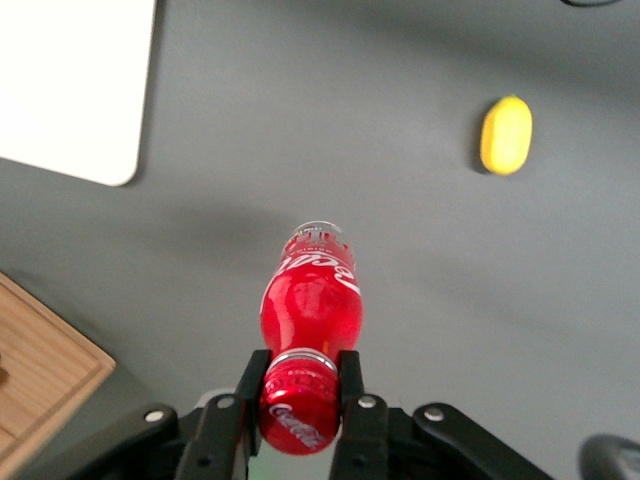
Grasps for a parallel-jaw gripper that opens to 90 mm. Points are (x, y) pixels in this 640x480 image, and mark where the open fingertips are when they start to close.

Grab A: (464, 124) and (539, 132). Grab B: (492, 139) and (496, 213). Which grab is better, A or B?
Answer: A

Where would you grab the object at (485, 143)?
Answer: [[463, 145], [538, 123]]

